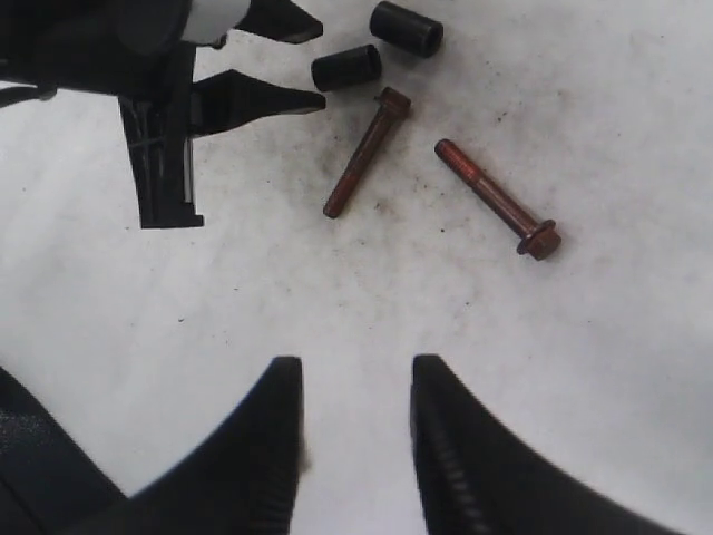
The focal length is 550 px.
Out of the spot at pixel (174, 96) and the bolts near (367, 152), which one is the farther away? My answer is the bolts near (367, 152).
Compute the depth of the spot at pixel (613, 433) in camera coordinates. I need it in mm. 229 mm from the camera.
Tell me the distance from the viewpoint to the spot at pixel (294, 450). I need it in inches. Its depth is about 4.1 in.
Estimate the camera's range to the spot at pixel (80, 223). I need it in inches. 15.5 in or so.
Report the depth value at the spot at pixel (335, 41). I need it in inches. Roughly 11.9 in.
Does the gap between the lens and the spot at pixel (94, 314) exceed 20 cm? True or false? True
